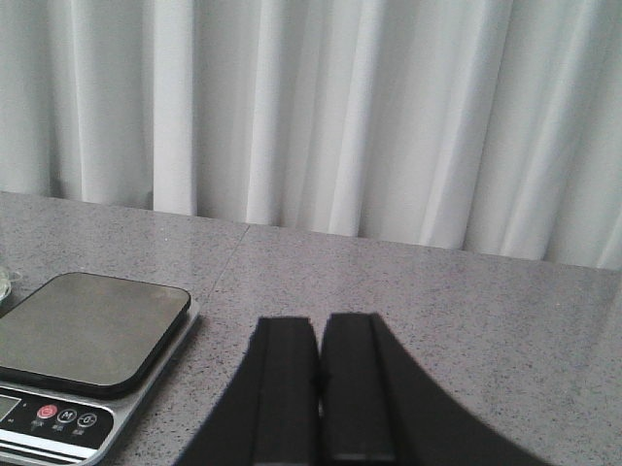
Give me the range from the camera to the spot at pixel <578, 138>. Answer: 26.2 in.
From where this photo was taken, how far away is the scale? Answer: 15.5 in.
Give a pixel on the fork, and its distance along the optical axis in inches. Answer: This image doesn't seem to have a fork in it.
Tell me the distance between the spot at pixel <422, 45> and the spot at pixel <75, 98>. Answer: 19.9 in.
